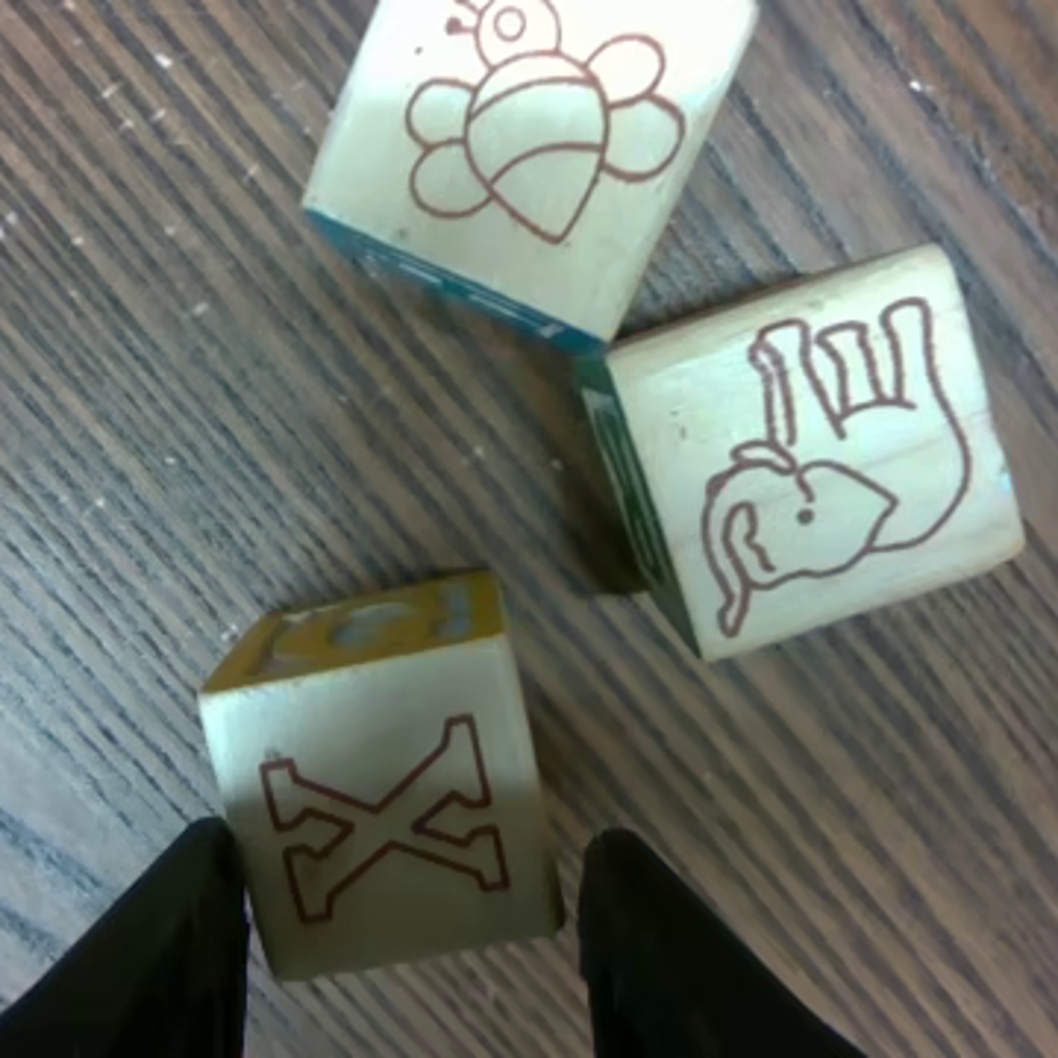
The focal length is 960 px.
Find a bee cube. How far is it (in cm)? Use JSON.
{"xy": [527, 107], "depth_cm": 7.9}
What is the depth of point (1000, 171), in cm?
10.7
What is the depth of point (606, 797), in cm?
12.0
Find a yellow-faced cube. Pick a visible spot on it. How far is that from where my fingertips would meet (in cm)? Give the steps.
Where the fingertips would meet: at (435, 874), depth ≈ 9.5 cm
Yellow-faced cube: at (360, 703), depth ≈ 8.9 cm
Ahead = object depth - fingertip depth = 8.9 - 9.5 = -0.6 cm
Right of the fingertips ≈ -0.7 cm
Down from the fingertips ≈ -1.8 cm
Total distance = √(ahead² + right² + down²) = √((-0.6)² + (-0.7)² + (-1.8)²) = 2.0 cm
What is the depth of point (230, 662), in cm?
9.9
